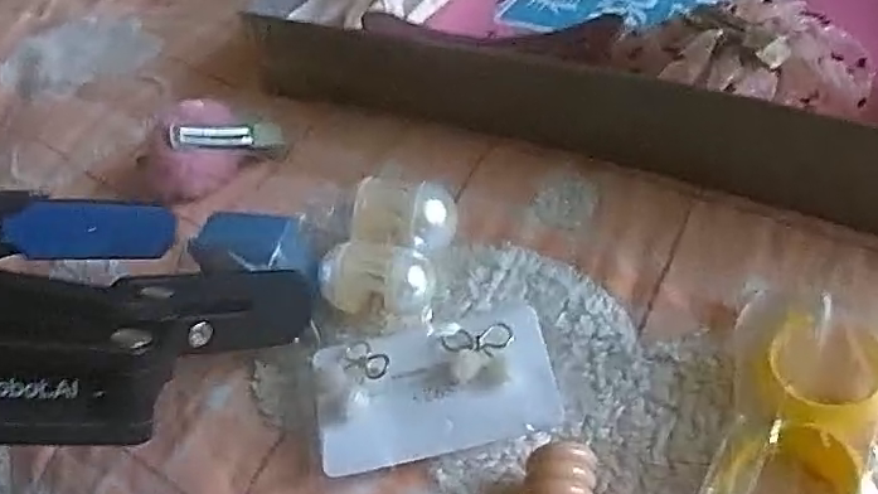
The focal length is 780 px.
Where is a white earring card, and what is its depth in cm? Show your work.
Position in the image: (423, 393)
Opposite edges: (318, 415), (552, 365)
Span in the image = √((552 - 318)² + (415 - 365)²) = 239 px
Physical span ≈ 6.5 cm
Depth = focal length × physical span / span in the image = 780 × 6.5 / 239 = 21.2 cm
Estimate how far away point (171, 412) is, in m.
0.211
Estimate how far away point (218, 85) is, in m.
0.322
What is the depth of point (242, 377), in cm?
21.7
